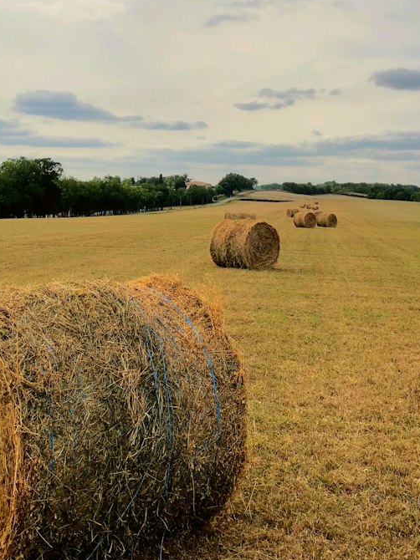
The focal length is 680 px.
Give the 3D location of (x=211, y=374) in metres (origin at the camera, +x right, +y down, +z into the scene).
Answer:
(0.01, 0.79, 5.86)

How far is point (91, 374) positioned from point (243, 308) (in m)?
10.8

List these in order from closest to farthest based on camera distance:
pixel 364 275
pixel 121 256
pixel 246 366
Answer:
pixel 246 366, pixel 364 275, pixel 121 256

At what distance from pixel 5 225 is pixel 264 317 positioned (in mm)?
40432

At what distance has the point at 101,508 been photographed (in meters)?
5.26

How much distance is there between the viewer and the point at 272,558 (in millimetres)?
5557

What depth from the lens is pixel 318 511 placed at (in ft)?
20.8

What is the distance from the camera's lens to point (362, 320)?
49.6 ft

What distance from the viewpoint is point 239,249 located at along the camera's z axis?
23033mm

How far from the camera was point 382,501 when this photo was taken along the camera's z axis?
6.53 m

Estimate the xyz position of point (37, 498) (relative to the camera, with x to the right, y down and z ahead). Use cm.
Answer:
(-120, 150, 498)

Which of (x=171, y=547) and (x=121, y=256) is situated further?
(x=121, y=256)

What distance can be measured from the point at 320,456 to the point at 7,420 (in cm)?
375

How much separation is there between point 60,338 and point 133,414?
800 millimetres

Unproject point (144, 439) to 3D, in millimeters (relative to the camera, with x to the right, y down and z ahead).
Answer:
(-494, 1186, 5328)

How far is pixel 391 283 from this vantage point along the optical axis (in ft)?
69.4

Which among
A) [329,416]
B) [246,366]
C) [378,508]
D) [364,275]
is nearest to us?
[378,508]

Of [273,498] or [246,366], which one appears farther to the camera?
[246,366]

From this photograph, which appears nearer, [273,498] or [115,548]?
[115,548]

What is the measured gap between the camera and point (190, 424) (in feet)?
18.3

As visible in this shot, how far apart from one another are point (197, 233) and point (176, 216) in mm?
28367

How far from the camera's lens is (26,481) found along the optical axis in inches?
192

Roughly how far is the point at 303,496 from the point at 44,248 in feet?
87.0
